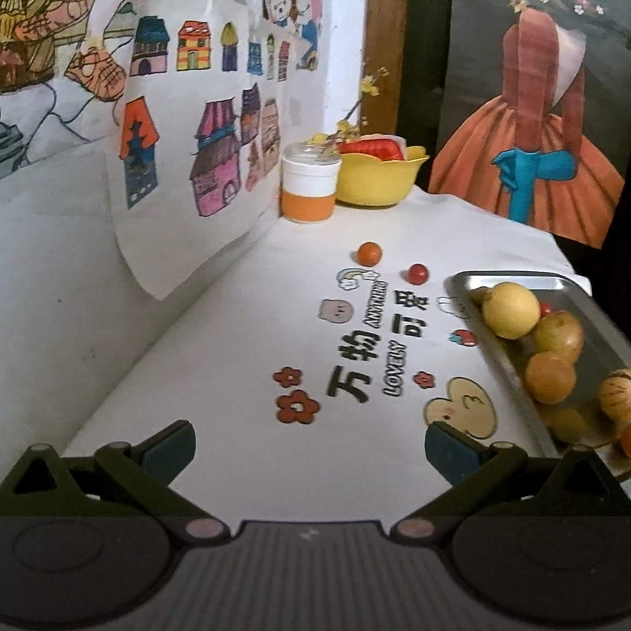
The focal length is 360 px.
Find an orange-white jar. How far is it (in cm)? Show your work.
Pixel: (309, 187)
Edge pixels: (280, 181), (337, 183)
Span in pixels = sqrt((337 - 280)^2 + (183 - 181)^2) = 57 px
Real span: about 8.0 cm
Depth = focal length * real span / span in pixels = 360 * 8.0 / 57 = 50.5 cm
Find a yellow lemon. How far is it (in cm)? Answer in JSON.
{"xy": [511, 309], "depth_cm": 29.8}
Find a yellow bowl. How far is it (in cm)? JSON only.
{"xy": [380, 177], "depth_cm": 51.2}
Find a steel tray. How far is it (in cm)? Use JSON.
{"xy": [600, 338], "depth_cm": 32.4}
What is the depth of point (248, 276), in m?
0.385
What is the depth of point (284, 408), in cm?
25.1
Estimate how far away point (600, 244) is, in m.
0.819
